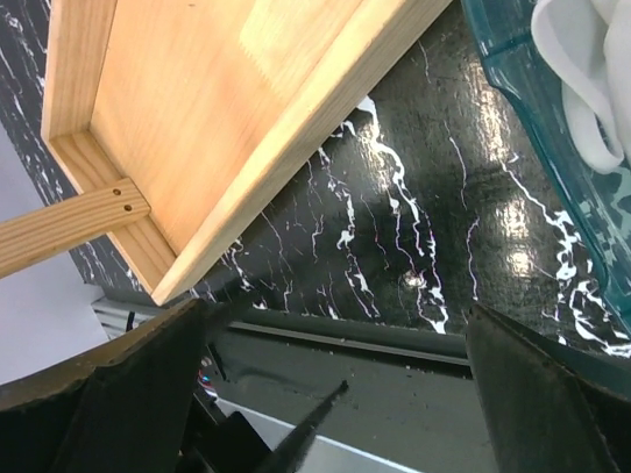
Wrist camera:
Question: how much farther is point x=211, y=238 compared to point x=165, y=366
Answer: about 26.2 centimetres

Question: Quick one: how much further out is point x=12, y=29 than point x=51, y=93?
Answer: about 12.1 centimetres

Question: Is point x=474, y=24 nearer the camera than point x=257, y=54 is?
Answer: yes

